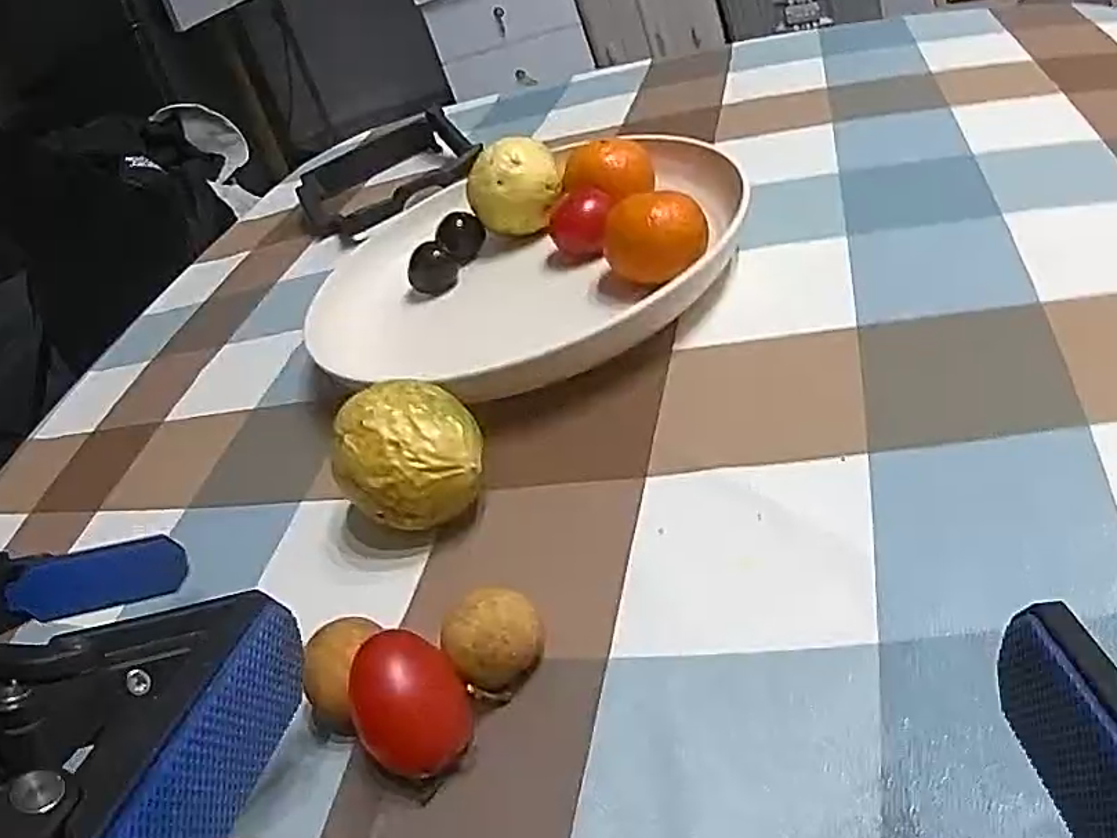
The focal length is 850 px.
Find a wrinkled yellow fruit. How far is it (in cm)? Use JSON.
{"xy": [408, 442], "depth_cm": 24.7}
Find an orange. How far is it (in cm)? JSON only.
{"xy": [615, 167], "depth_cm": 39.8}
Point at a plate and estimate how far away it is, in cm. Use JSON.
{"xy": [523, 323], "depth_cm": 36.2}
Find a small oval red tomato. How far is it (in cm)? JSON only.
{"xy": [577, 224], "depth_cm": 37.7}
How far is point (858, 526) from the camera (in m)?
0.227
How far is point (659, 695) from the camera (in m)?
0.200
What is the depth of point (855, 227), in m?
0.361
